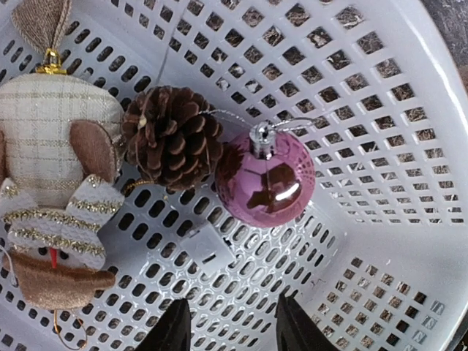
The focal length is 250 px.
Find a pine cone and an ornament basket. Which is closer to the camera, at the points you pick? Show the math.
Pine cone: pixel (174, 149), depth ≈ 9.0 cm
Ornament basket: pixel (373, 259), depth ≈ 15.0 cm
Comparison: 9.0 < 15.0
Answer: pine cone
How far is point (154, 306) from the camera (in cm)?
13.3
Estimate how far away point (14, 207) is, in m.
0.08
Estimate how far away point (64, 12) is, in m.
0.09
